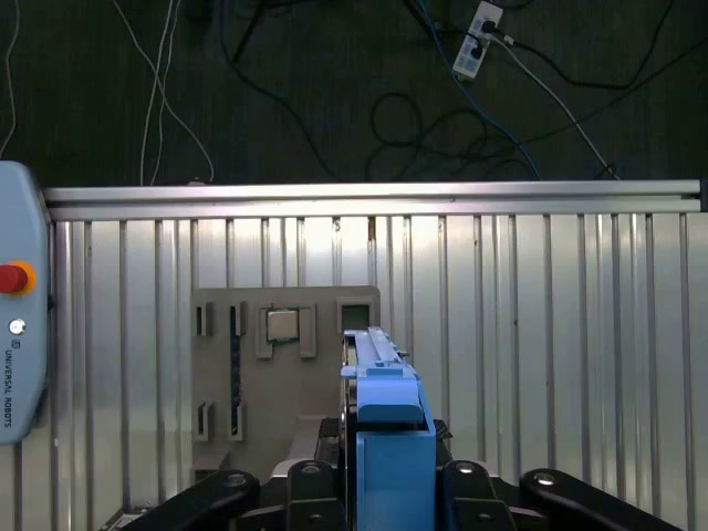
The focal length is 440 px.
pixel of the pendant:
(17, 322)
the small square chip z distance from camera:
475 mm
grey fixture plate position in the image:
(222, 377)
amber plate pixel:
Not visible
